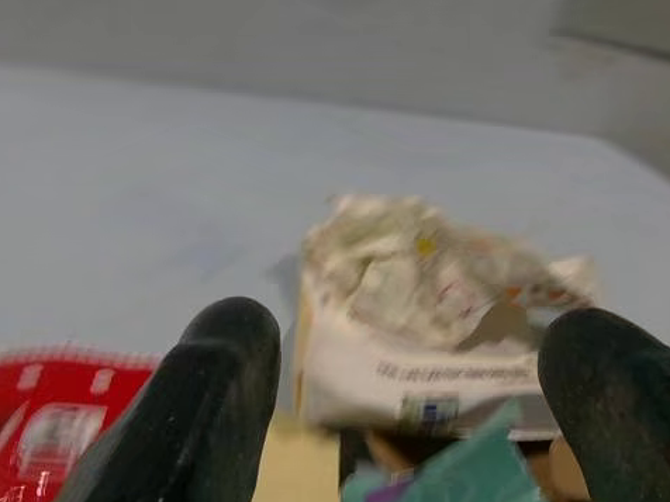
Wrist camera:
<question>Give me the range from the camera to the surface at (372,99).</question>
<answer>Close to 82.1 centimetres.</answer>
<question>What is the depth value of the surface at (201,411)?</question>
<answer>Looks like 6.7 centimetres.</answer>
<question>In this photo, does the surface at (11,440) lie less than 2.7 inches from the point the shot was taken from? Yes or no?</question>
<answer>No</answer>
